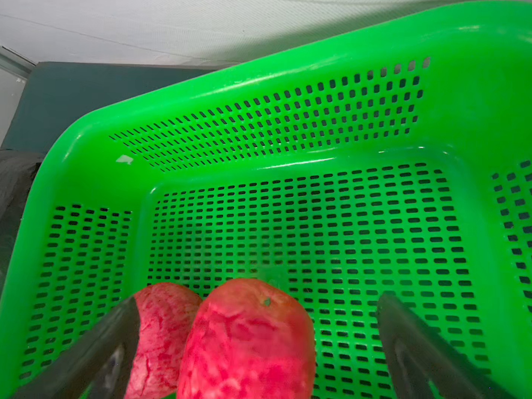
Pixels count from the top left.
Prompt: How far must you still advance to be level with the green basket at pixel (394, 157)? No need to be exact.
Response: Approximately 12 cm.

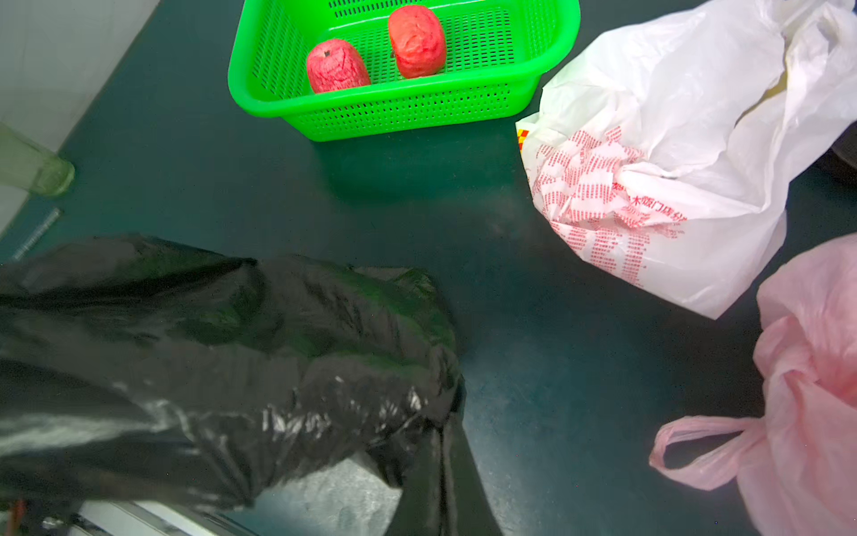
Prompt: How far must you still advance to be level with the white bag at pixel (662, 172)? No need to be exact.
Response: Approximately 20 cm.

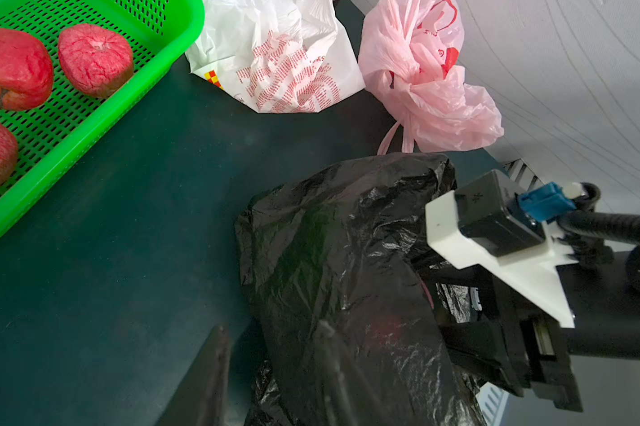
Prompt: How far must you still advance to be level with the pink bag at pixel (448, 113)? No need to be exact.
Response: Approximately 30 cm.

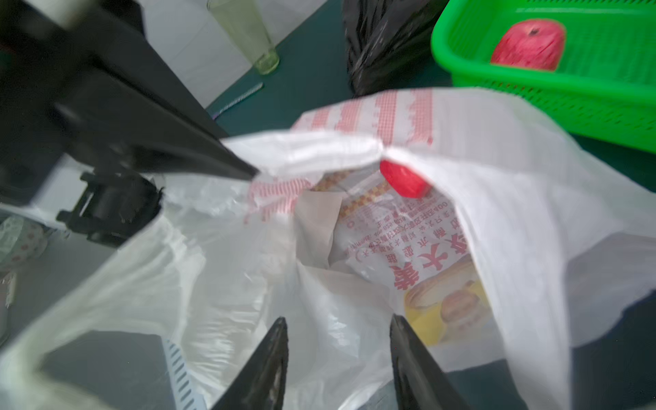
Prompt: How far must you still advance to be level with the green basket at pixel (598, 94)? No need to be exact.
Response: Approximately 17 cm.

